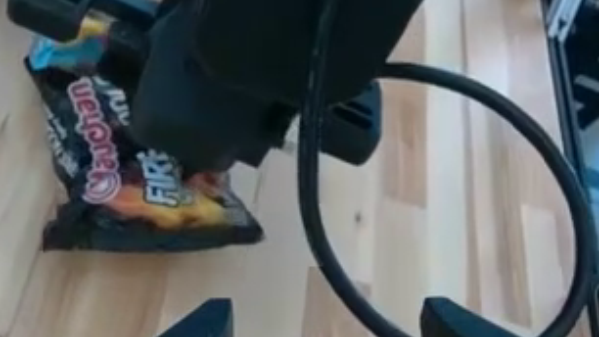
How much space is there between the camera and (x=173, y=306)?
1.196 feet

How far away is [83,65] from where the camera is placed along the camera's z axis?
359mm

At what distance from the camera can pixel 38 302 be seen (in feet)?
1.099

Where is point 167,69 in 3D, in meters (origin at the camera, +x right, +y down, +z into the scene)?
(-0.053, -0.039, 0.252)

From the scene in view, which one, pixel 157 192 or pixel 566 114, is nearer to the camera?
pixel 157 192

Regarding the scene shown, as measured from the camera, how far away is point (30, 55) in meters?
0.369

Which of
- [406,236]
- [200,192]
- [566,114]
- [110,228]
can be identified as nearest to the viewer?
[110,228]

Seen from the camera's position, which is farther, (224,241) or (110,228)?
(224,241)

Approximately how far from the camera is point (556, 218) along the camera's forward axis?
54.4cm

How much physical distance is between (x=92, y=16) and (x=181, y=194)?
0.337ft

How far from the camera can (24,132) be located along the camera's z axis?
0.388m

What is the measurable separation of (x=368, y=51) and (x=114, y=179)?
18.1 centimetres

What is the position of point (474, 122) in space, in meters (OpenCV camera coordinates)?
(0.152, -0.039, 0.567)

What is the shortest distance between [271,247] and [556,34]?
447 mm

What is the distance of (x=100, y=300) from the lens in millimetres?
350

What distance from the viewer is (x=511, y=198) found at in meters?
0.535

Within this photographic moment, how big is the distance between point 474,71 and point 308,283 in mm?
301

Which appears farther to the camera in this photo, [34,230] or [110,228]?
[34,230]

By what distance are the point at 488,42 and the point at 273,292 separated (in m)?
0.375

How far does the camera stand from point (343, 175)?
18.68 inches

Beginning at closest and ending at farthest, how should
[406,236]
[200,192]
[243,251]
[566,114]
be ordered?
[200,192] → [243,251] → [406,236] → [566,114]

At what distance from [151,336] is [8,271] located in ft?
0.284

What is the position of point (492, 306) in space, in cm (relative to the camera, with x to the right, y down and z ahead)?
(14.0, 10.1, 46.2)
